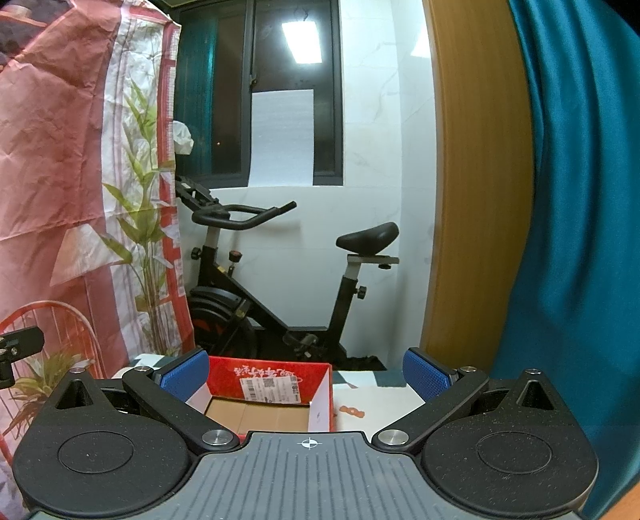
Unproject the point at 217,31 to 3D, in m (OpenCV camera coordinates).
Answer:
(-0.539, -1.477, 1.261)

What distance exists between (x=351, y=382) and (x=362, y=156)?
0.980 m

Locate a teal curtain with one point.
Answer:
(580, 200)

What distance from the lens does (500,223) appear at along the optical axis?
0.707 metres

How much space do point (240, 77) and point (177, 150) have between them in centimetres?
53.7

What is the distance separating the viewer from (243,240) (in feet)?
4.671

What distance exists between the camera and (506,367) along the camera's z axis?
50.5 centimetres

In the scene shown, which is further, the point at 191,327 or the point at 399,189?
the point at 399,189

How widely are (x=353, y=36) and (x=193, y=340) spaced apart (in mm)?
1573

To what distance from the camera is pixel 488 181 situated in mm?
676

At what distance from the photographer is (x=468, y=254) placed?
745mm

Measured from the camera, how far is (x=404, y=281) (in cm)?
124.9

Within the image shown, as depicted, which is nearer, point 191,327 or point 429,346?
point 429,346

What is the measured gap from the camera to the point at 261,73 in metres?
1.301

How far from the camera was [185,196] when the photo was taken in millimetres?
1011

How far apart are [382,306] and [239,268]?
2.410 feet

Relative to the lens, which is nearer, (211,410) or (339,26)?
(211,410)

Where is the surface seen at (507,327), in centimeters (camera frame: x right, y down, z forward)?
(41.7, 10.0, 51.9)
